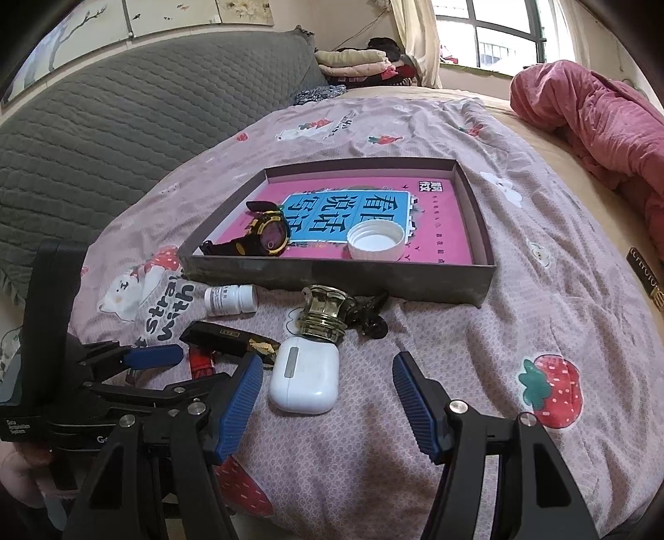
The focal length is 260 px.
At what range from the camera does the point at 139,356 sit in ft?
0.552

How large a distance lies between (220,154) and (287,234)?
54.0 cm

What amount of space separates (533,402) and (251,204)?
14.59 inches

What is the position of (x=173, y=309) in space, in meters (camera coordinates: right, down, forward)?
(-0.165, 0.020, 0.232)

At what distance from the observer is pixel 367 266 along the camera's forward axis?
0.575ft

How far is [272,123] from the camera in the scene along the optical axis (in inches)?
27.72

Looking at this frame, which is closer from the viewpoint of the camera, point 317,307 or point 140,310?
point 317,307

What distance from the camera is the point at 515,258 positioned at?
0.186 meters

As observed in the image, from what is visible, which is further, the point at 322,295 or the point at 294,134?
the point at 294,134

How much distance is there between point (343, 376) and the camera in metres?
0.167

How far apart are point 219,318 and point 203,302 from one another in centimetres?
3.1

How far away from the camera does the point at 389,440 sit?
0.127 metres

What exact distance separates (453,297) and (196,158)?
0.788m

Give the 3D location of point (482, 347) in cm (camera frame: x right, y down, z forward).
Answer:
(10.2, 3.8, 14.7)

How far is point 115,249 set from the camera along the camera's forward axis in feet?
1.121

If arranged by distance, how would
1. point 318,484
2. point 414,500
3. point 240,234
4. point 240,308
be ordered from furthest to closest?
point 240,234, point 240,308, point 318,484, point 414,500

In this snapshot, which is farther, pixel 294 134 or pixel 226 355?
pixel 294 134

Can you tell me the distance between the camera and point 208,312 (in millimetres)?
215

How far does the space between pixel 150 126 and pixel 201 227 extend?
646 mm

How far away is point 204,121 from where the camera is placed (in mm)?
706

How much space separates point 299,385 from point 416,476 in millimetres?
88

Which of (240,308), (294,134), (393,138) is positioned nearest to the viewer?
(240,308)

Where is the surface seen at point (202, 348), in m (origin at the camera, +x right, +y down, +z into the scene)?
(-0.108, 0.049, 0.194)
